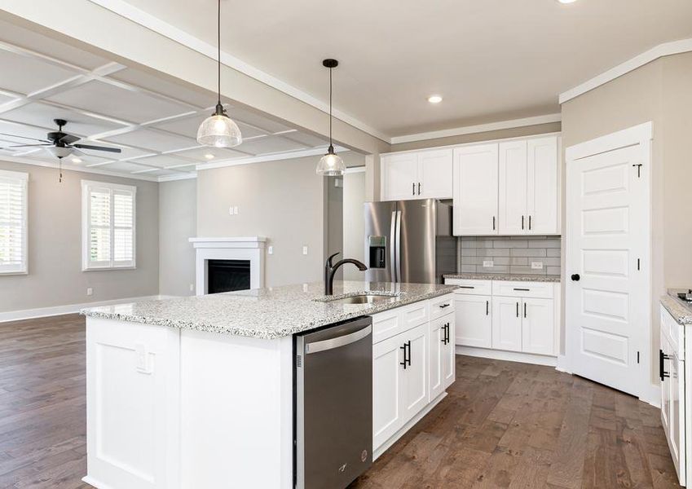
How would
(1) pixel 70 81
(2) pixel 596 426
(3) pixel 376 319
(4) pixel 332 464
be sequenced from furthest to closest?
(1) pixel 70 81
(2) pixel 596 426
(3) pixel 376 319
(4) pixel 332 464

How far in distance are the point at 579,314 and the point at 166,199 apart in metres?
7.69

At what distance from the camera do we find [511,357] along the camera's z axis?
4648 millimetres

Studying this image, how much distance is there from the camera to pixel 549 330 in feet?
14.4

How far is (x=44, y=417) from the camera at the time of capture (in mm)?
3074

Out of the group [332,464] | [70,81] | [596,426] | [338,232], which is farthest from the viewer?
[338,232]

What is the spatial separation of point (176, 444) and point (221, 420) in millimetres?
286

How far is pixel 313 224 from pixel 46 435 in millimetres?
4123

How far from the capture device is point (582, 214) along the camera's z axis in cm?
395

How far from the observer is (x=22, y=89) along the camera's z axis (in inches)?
154

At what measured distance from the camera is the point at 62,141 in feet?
16.7

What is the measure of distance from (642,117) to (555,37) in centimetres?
99

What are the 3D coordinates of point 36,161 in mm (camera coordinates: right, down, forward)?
(-5018, -1340, 7125)

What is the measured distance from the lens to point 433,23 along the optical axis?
2.94 m

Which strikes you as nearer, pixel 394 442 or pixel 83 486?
pixel 83 486

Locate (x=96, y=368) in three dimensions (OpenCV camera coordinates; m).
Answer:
(-1.25, 0.62, 2.21)

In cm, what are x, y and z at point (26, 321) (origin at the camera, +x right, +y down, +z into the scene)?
(-496, 120, 683)

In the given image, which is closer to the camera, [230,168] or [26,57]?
[26,57]

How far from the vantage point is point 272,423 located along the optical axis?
1749 millimetres

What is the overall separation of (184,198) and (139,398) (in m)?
7.08

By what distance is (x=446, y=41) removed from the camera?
3201mm

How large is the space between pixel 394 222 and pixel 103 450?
355 centimetres

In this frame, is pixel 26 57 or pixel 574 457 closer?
pixel 574 457
